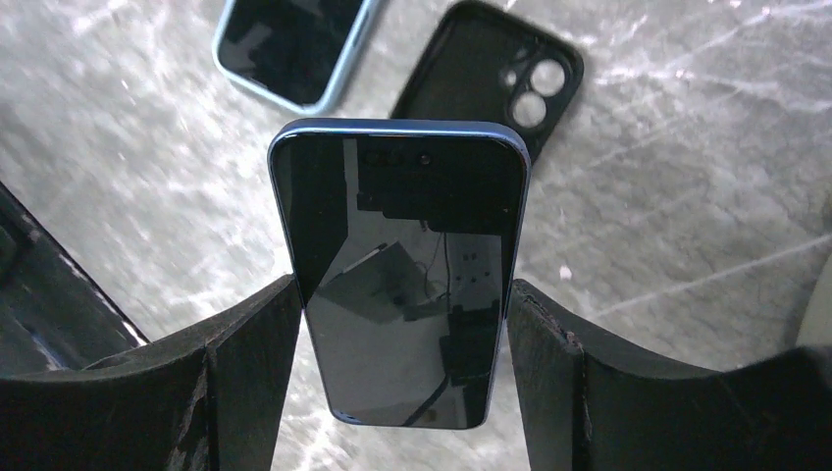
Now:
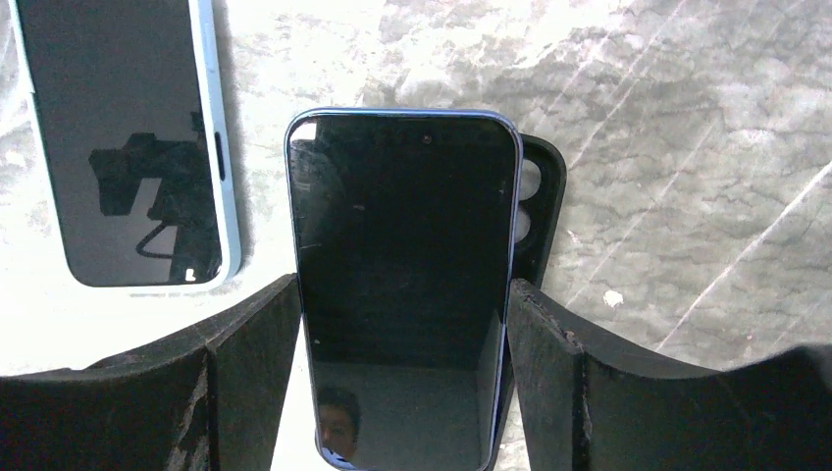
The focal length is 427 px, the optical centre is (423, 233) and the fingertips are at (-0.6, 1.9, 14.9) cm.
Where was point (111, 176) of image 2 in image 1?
out of view
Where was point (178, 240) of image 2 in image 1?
[294, 66]
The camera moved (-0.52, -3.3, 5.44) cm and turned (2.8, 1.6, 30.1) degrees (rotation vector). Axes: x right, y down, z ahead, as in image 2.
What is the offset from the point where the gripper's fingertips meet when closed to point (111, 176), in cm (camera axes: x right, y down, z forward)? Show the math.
Match in image 1: out of view, so can't triangulate
Estimated depth ≈ 17.0 cm
Right of the camera ≈ -12.6 cm
Down from the camera ≈ -2.3 cm
Offset = (right, down, depth) − fingertips = (-12.6, -2.3, 17.0) − (-0.6, 1.9, 14.9) = (-12.0, -4.2, 2.1) cm
Between the fingers? no
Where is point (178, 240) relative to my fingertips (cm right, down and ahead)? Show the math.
Match in image 1: (294, 66)
Lens distortion: small
With the camera's turn undone = (294, 66) rotated by (-2.8, -1.6, -30.1) degrees = (222, 176)
Disparity in y = 176 − 240 = -64 px
Pixels from centre = 176 − 233 = -57 px
Depth = (focal length × move down − pixels from centre × move ahead) ÷ disparity = (427 × (-3.3) − (-57) × 5.44) ÷ (-64) = (-1409.1 − (-310.08)) ÷ (-64) = -1099.02 ÷ (-64) = 17.2 cm
Right of the camera = (x − centre x) × depth ÷ focal length = (178 − 423) × 17.2 ÷ 427 = -9.9 cm
Down from the camera = (y − centre y) × depth ÷ focal length = (240 − 233) × 17.2 ÷ 427 = 0.3 cm
Offset = (right, down, depth) − fingertips = (-9.9, 0.3, 17.2) − (-0.6, 1.9, 14.9) = (-9.3, -1.6, 2.3) cm
Between the fingers? no
